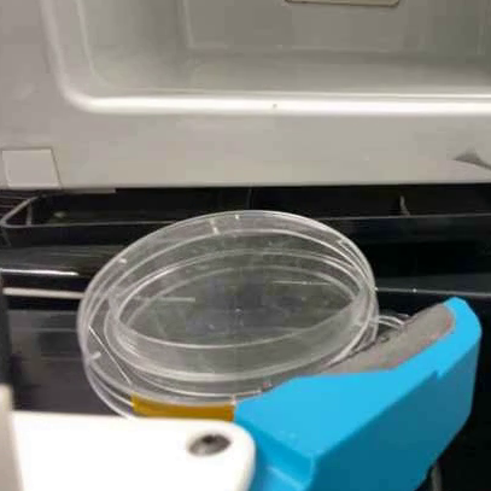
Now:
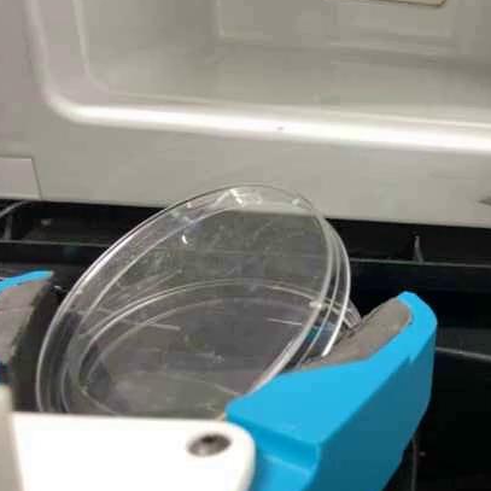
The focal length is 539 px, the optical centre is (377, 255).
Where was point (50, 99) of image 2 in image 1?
[65, 93]
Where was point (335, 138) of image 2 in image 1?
[324, 110]
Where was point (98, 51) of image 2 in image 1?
[99, 52]
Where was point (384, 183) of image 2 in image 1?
[369, 149]
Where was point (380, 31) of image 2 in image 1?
[341, 32]
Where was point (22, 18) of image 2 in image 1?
[38, 20]
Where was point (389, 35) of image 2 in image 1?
[349, 35]
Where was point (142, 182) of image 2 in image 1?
[153, 164]
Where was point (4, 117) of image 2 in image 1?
[24, 112]
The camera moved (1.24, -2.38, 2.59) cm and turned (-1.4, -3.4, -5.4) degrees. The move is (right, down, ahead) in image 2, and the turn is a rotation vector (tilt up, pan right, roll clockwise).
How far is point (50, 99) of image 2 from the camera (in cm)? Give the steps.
Same point in image 1: (65, 93)
Lens distortion: small
Corrected for the turn = (65, 93) rotated by (1.4, 3.4, 5.4) degrees = (121, 57)
Parallax in x = 121 - 50 = 71 px
Pixels from centre = 121 - 377 = -256 px
Depth = (focal length * move right - pixels from centre * move ahead) / parallax = (539 * 1.24 - (-256) * 2.59) / 71 = (668.36 - (-663.04)) / 71 = 1331.4 / 71 = 18.8 cm
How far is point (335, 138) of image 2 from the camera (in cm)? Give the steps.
Same point in image 1: (324, 110)
Lens distortion: small
Corrected for the turn = (324, 110) rotated by (1.4, 3.4, 5.4) degrees = (370, 93)
Parallax in y = 93 - 138 = -45 px
Pixels from centre = 93 - 255 = -162 px
Depth = (focal length * move down - pixels from centre * move ahead) / parallax = (539 * (-2.38) - (-162) * 2.59) / (-45) = (-1282.82 - (-419.58)) / (-45) = -863.24 / (-45) = 19.2 cm
